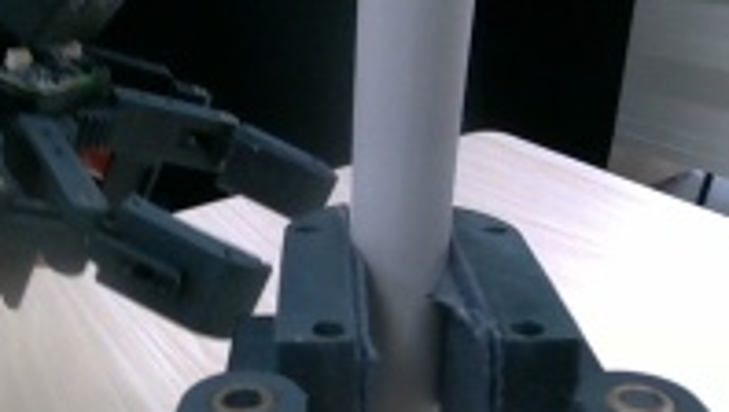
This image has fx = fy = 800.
<question>Pixel (340,189): how much farther than pixel (86,86)?
Options: 382 millimeters | 1056 millimeters | 635 millimeters | 230 millimeters</question>
<answer>382 millimeters</answer>
<question>Pixel (90,285): how much farther than pixel (182,285)?
Options: 174 millimeters | 99 millimeters | 542 millimeters | 308 millimeters</question>
<answer>308 millimeters</answer>
<question>Pixel (344,34): how much farther than pixel (292,240)?
Options: 1472 millimeters | 837 millimeters</question>
<answer>1472 millimeters</answer>
